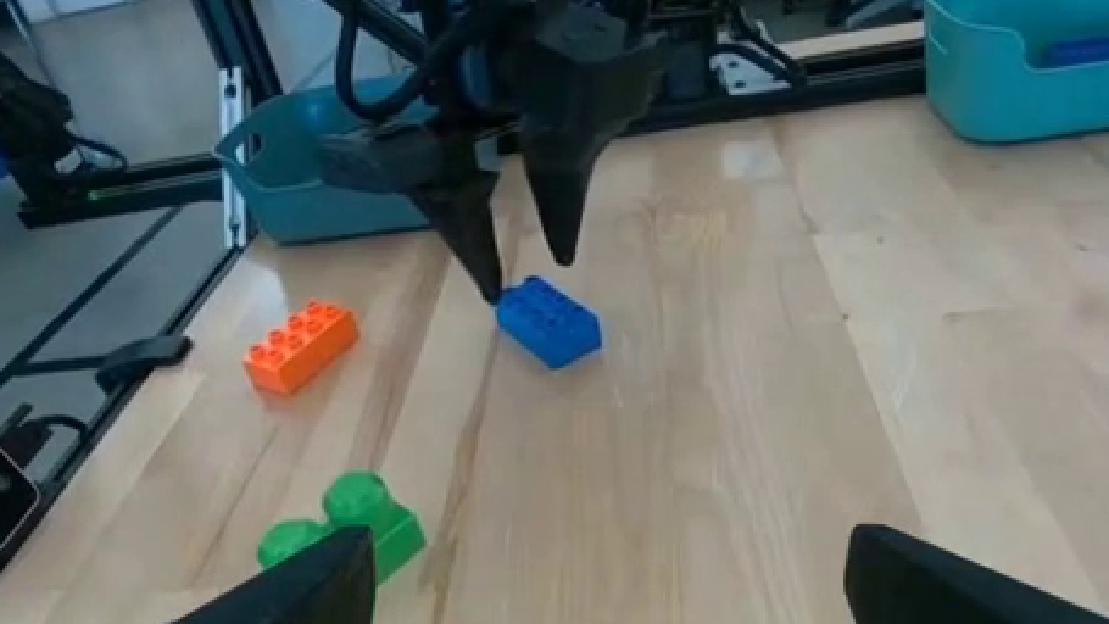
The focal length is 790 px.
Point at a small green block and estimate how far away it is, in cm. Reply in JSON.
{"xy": [361, 505], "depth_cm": 30.9}
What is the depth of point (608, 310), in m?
0.45
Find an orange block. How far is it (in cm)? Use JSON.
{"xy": [301, 347], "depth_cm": 44.0}
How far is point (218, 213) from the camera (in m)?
0.66
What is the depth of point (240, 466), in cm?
39.6
